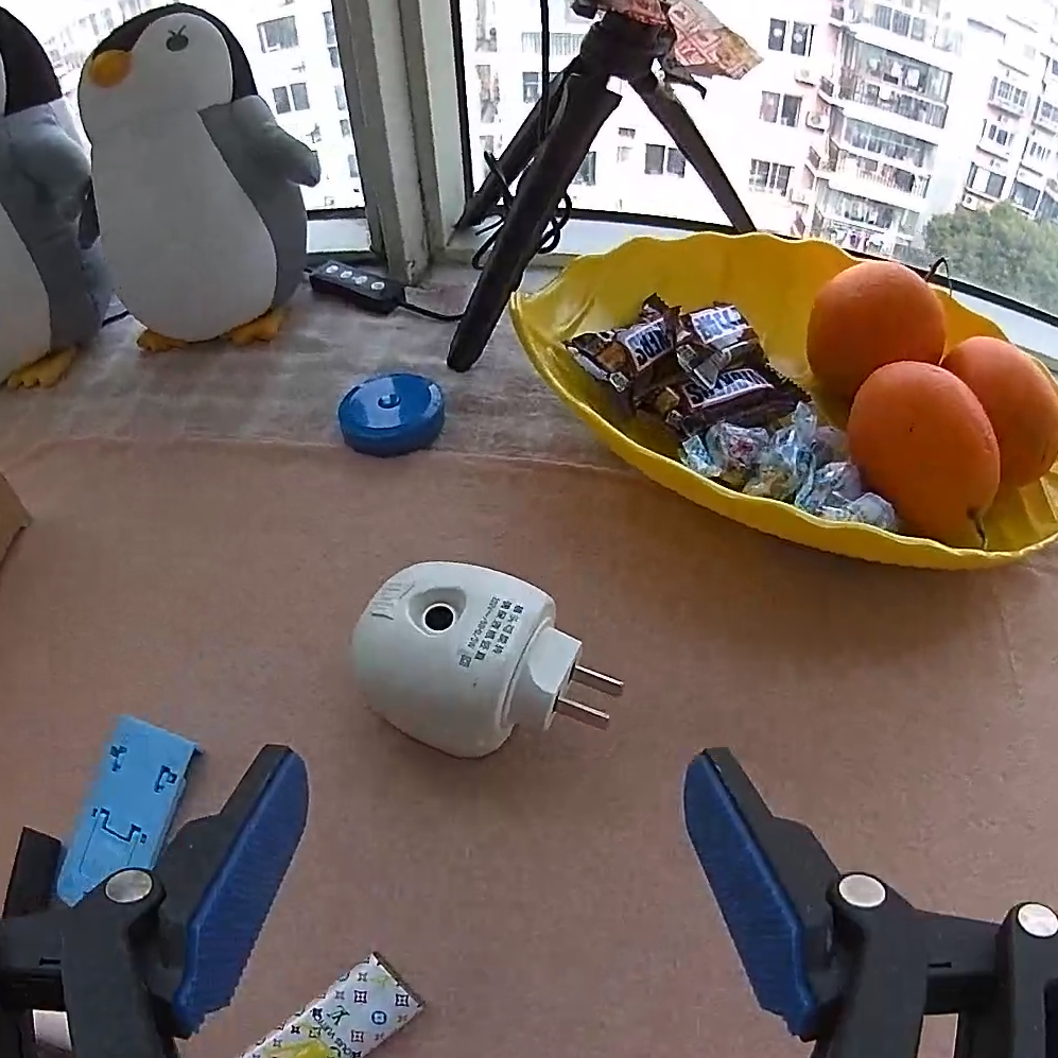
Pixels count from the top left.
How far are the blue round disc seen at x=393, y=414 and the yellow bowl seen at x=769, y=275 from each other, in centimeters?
21.7 cm.
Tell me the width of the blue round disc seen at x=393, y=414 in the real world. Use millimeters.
48 mm.
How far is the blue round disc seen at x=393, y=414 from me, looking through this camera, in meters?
0.286 m.
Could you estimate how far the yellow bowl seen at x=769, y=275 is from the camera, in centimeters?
30.6 cm.
